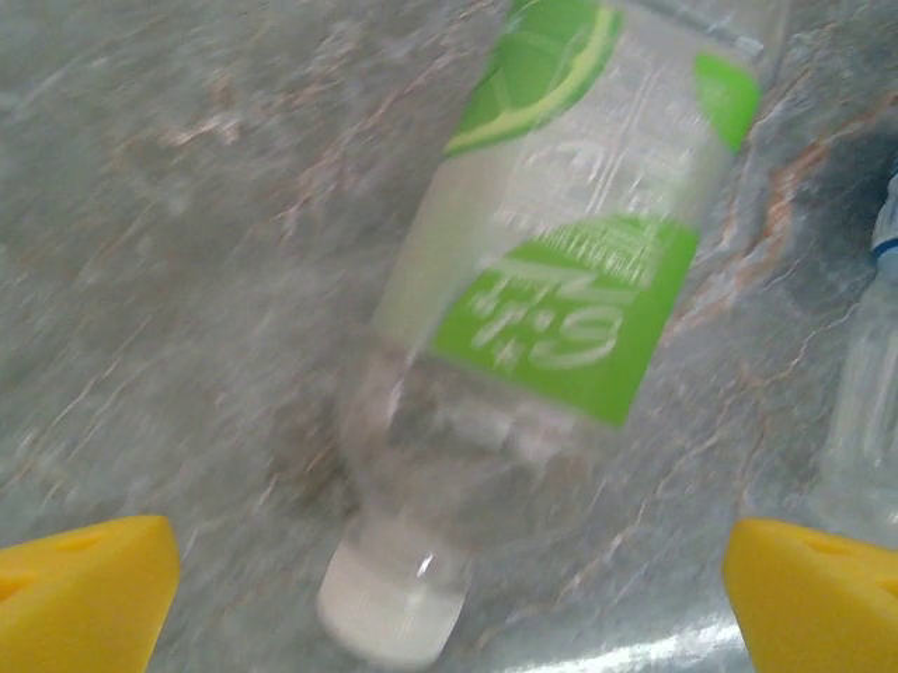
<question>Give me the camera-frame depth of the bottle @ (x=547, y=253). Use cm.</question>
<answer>Approx. 10.0 centimetres</answer>
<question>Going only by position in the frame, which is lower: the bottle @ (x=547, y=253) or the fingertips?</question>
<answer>The fingertips</answer>
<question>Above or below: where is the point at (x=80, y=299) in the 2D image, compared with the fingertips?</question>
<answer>Above</answer>
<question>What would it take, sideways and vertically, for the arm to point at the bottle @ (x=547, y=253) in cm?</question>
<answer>1.8 centimetres right, 4.2 centimetres up</answer>
